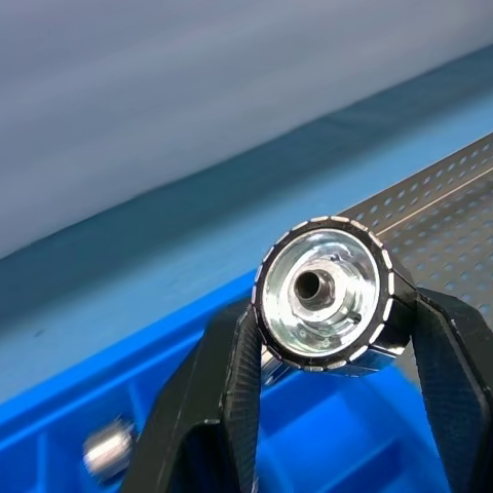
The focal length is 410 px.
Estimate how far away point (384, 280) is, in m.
0.094
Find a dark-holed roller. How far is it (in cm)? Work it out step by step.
Position in the image: (336, 300)
Edge pixels: (254, 285), (415, 304)
Span in the image = √((415 - 254)² + (304 - 285)²) = 162 px
True span ≈ 4.1 cm
Depth = focal length × true span / span in the image = 410 × 4.1 / 162 = 10.4 cm
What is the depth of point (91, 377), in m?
0.238
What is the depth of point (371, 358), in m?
0.096
